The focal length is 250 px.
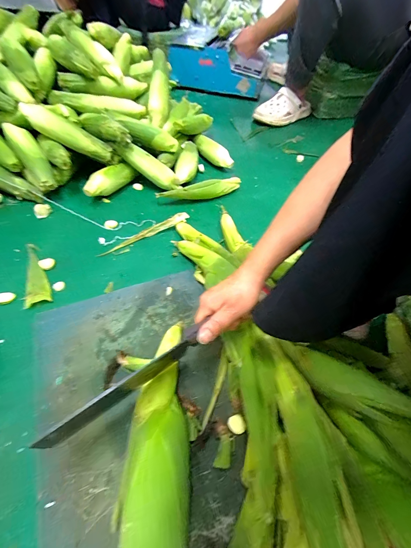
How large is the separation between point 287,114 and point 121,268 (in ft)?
3.185

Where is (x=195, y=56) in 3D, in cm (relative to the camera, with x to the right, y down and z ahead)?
(-4.5, -98.1, 111.4)

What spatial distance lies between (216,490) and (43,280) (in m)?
0.468

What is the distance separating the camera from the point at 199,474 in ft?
1.061

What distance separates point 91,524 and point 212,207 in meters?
0.640

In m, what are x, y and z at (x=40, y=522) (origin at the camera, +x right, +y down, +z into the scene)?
(-0.196, 0.295, 0.293)

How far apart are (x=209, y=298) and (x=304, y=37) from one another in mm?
1056

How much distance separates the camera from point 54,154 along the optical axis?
61.3cm

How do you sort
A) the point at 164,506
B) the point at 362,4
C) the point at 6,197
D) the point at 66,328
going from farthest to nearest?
the point at 362,4 > the point at 6,197 > the point at 66,328 > the point at 164,506

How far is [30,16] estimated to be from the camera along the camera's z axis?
0.822 m

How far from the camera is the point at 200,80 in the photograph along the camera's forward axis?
117.8 centimetres

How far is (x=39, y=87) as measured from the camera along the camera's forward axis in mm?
620

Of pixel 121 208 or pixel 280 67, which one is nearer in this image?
pixel 121 208

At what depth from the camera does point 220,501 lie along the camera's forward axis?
30.9cm

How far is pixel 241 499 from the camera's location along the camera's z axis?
30.8 cm

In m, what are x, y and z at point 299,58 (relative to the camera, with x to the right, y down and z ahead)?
(0.348, -0.795, 0.913)

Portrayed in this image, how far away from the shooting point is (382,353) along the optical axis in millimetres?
434

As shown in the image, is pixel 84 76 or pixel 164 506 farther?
pixel 84 76

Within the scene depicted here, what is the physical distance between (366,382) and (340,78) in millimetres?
1201

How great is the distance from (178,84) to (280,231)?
124.9 centimetres

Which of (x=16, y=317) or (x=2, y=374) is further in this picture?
(x=16, y=317)

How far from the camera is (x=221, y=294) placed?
1.078 feet

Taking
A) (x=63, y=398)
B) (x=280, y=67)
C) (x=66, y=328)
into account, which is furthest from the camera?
(x=280, y=67)
